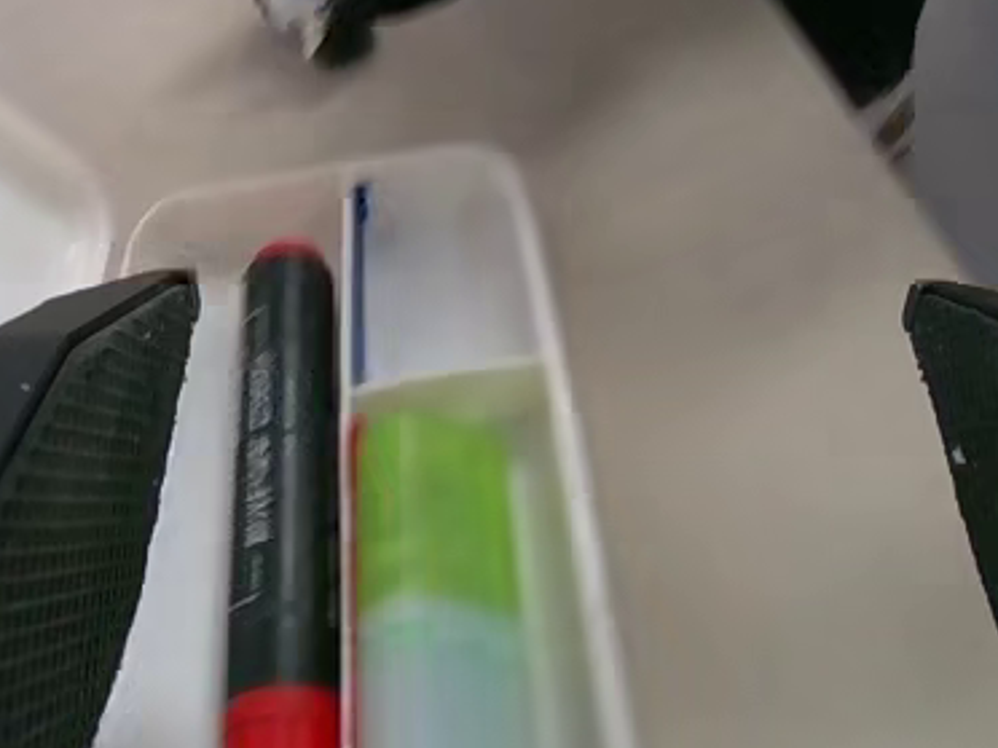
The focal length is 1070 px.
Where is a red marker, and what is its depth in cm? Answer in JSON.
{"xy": [285, 644], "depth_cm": 16.2}
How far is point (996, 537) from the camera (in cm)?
8.7
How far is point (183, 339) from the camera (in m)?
0.101
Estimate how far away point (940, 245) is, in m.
0.215
